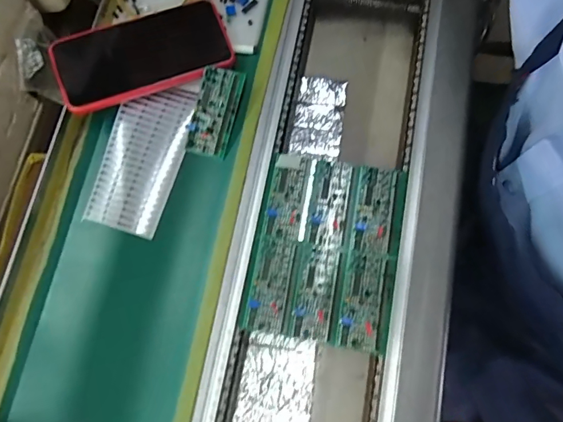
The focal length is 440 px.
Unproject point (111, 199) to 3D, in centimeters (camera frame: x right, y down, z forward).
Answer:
(-15.9, -1.0, 40.9)

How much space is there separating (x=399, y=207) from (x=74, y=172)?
31.5cm

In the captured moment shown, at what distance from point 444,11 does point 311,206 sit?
0.821ft

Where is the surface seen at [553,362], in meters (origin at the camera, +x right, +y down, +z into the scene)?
(0.274, 0.153, 0.440)

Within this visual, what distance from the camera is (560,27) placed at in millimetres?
253

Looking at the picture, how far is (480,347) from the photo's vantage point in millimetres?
471

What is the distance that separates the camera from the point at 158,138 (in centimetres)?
42.1

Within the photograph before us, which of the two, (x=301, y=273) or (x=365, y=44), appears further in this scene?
(x=365, y=44)

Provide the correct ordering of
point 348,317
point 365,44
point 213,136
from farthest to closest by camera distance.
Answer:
point 365,44 → point 213,136 → point 348,317

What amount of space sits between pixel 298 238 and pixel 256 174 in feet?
0.24

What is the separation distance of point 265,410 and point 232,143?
27.7 cm

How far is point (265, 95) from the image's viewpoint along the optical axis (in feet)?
1.42

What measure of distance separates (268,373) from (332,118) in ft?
1.00

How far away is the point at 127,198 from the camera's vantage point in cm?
40.5

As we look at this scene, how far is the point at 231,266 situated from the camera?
39.5cm

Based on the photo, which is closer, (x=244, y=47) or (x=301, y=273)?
(x=301, y=273)

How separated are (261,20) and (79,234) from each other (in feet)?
0.91

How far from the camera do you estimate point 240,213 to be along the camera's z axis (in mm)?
407

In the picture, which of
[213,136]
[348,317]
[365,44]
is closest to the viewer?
[348,317]

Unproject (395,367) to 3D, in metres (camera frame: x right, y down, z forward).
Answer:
(0.094, 0.130, 0.361)

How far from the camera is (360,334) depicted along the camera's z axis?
0.37m

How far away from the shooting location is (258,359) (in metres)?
0.47

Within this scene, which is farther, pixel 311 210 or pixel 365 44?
pixel 365 44
